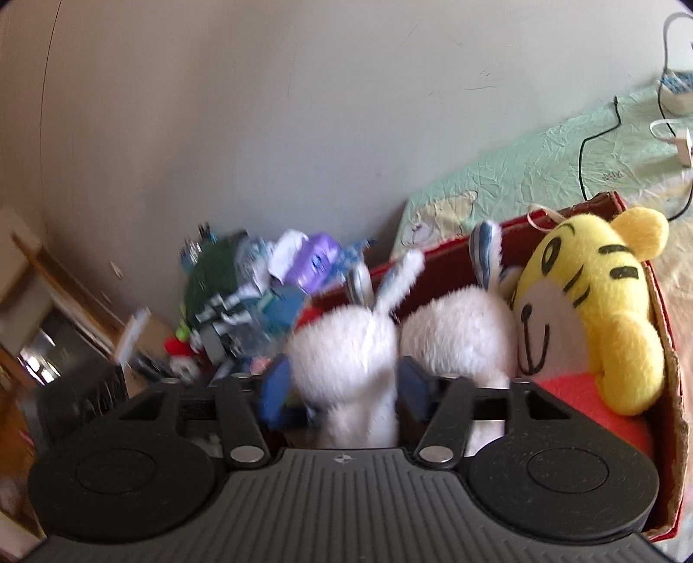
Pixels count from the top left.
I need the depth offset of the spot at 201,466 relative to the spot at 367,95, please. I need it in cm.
approximately -50.8 cm

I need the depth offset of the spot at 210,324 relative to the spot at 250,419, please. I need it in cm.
approximately 66.6 cm

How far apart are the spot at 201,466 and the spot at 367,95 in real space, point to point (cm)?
approximately 65.0 cm

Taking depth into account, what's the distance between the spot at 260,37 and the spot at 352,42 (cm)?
approximately 19.4 cm

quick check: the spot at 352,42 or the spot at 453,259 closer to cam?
the spot at 453,259

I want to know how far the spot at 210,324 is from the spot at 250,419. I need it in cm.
approximately 73.5 cm

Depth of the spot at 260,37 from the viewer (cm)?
approximately 50.2 cm

